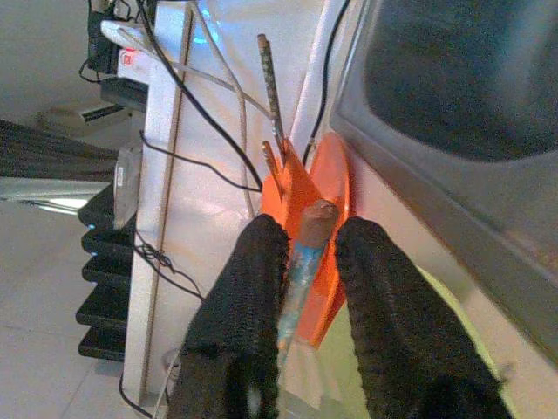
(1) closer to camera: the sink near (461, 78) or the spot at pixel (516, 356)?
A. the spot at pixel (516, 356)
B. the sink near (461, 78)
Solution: A
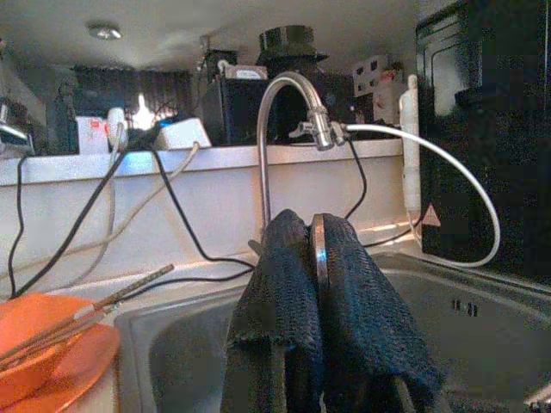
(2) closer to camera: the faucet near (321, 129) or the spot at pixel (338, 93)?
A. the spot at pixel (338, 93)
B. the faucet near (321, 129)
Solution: B
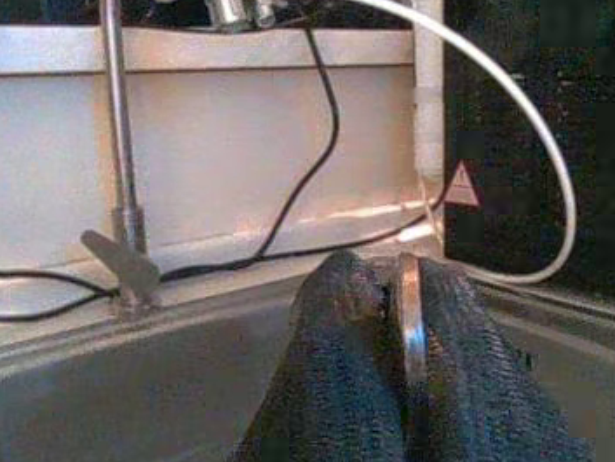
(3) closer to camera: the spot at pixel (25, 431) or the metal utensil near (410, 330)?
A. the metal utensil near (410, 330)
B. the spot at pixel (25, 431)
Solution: A
